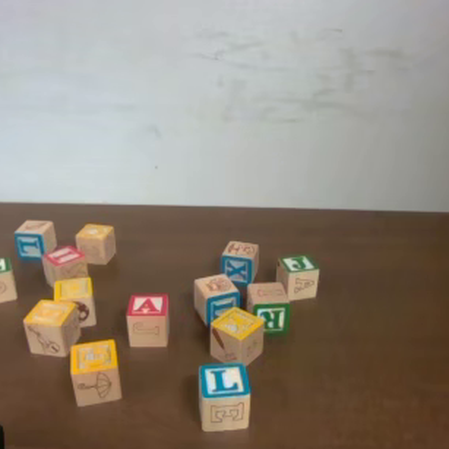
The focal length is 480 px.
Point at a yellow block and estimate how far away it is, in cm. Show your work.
Position in the image: (94, 357)
Opposite edges: (70, 360), (116, 353)
Size in pixels = √((116 − 70)² + (360 − 353)²) = 47 px
True size ≈ 3.1 cm
Distance = focal length × true size / size in pixels = 480 × 3.1 / 47 = 31.7 cm
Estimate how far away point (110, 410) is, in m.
0.32
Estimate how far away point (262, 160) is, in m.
0.61
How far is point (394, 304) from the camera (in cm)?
43.9
